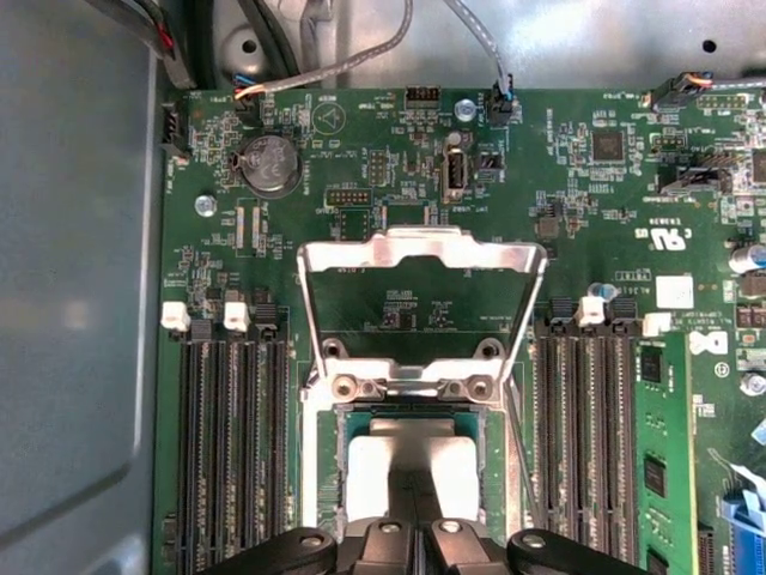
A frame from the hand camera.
Need depth of the chip located at (x=607, y=143) from the camera. Answer in centimetres. About 17.1 centimeters
How wide is the chip located at (x=607, y=143) where the fingers would close on it? Answer in centimetres. About 1.1 centimeters
